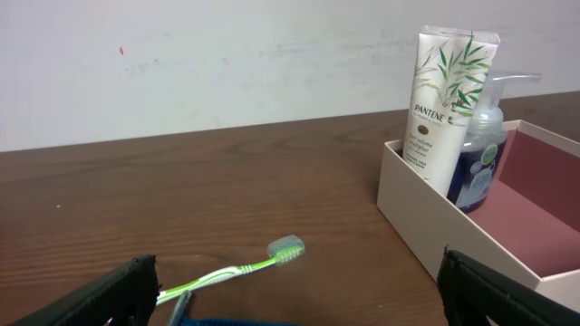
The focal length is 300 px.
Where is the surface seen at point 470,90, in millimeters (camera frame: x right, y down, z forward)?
(150, -62, 246)

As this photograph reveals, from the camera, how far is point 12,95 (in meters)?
0.53

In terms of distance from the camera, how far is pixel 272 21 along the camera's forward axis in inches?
20.71

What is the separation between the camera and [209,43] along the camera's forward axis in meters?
0.53

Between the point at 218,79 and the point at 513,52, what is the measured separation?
622 mm

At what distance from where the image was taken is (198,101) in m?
0.58

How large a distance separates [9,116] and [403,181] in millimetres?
694

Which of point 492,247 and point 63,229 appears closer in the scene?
point 492,247

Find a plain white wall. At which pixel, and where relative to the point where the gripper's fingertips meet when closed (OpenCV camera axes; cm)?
[227,54], offset (-12.1, -23.6, 44.9)

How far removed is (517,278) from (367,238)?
6.34 inches

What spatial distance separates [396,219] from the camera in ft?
1.10

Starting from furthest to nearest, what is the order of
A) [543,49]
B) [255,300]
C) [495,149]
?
[543,49] → [495,149] → [255,300]

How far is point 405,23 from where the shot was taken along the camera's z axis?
561 millimetres

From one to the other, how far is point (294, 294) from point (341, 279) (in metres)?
0.05

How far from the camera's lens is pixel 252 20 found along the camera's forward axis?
52.1 cm

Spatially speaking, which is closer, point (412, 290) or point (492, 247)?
point (492, 247)

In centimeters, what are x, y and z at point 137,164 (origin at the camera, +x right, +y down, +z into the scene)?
(-26.9, 0.1, 50.6)

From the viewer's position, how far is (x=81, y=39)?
1.629ft
